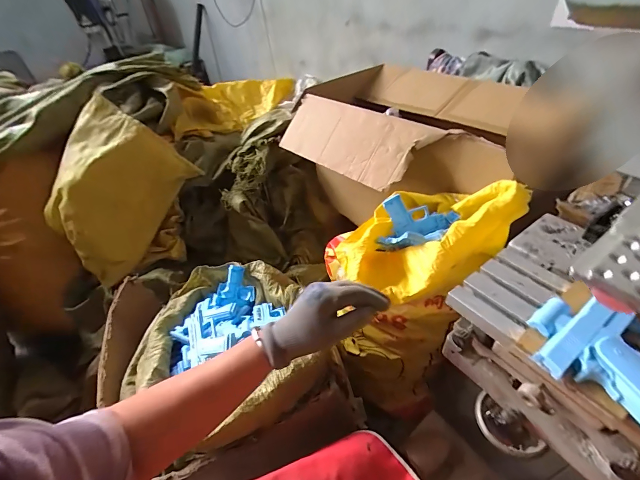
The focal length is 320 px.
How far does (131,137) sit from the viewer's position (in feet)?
3.43

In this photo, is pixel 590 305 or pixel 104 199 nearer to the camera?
pixel 590 305

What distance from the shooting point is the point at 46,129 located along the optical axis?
1.09m

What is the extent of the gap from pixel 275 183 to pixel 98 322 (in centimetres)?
87.4

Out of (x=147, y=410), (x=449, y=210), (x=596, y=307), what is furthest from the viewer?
(x=449, y=210)

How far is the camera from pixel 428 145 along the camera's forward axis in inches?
29.79

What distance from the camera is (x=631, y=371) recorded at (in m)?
0.27

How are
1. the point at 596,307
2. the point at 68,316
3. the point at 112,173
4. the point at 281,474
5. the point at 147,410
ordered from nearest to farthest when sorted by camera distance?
the point at 596,307 → the point at 147,410 → the point at 281,474 → the point at 112,173 → the point at 68,316

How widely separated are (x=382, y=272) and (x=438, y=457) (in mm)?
604

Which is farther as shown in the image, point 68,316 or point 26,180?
point 68,316

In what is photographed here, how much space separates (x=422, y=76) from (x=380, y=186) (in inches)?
22.68

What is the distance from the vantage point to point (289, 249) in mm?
1277

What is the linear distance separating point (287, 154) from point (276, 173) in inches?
3.33

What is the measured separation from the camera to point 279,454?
0.61 meters

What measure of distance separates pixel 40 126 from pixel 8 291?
59.0 cm

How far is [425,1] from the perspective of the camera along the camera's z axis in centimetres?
111.0

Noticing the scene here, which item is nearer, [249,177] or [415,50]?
[249,177]

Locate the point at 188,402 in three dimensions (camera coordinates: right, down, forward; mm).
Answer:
(-144, 178, 354)

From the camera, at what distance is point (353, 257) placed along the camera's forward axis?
671 mm

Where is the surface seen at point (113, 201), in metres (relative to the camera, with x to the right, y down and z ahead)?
(-0.727, -0.138, 1.138)

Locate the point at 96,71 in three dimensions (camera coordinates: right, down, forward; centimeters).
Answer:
(-79.5, -59.9, 115.1)

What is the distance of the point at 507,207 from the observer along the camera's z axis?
1.952ft

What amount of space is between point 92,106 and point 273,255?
30.85 inches
